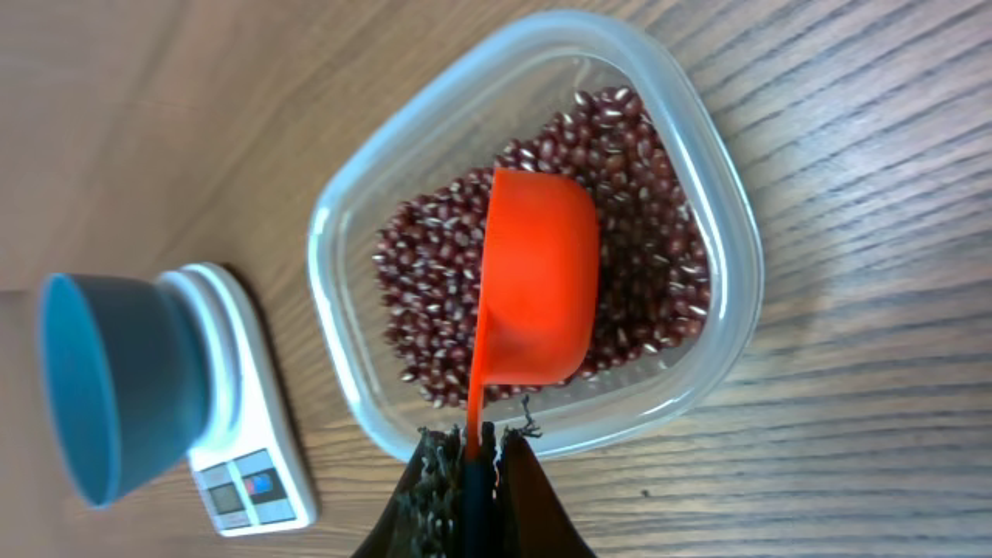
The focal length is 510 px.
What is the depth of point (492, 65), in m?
0.146
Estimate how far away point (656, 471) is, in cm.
20.2
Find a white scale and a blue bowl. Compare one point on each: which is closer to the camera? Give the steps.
White scale: at (245, 464), depth ≈ 37.9 cm
Blue bowl: at (121, 349), depth ≈ 30.9 cm
Compare the depths: 30.9 < 37.9
Closer to the camera: blue bowl
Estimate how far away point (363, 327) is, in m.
0.209
